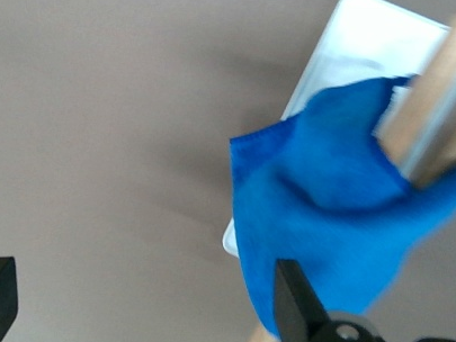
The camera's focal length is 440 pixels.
**Question:** Is the fingertip distance to the towel located at (332, 217) shorter than 5.2 cm?
**Answer:** Nope

**Question:** How far does the arm still need to advance before the fingertips are even with the rods located at (439, 88)? A rough figure will do. Use a full sentence.
**Answer:** For the fingertips to be even with the rods located at (439, 88), the arm must advance 5 cm.

**Question:** What side-to-side motion aligns the claw with the rods located at (439, 88)? A rough figure will do. Use a full sentence.
**Answer:** I need to move sideways to line up with the rods located at (439, 88), and the move is 14 cm to the right.

